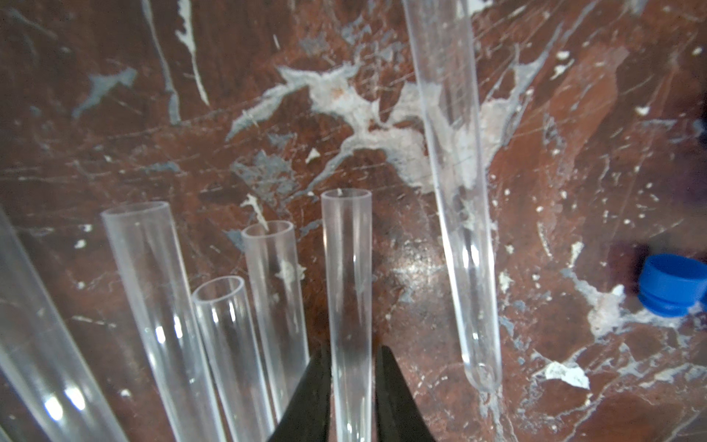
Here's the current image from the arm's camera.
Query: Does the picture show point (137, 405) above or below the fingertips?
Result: Point (137, 405) appears below the fingertips in the picture.
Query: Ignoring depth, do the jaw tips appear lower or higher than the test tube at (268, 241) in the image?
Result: In the image, the jaw tips appear lower than the test tube at (268, 241).
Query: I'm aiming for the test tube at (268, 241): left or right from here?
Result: Left for the test tube at (268, 241).
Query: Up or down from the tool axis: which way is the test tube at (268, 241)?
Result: It's up in the gripper's frame.
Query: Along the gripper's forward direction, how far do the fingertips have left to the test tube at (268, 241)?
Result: That'd be 0.8 cm.
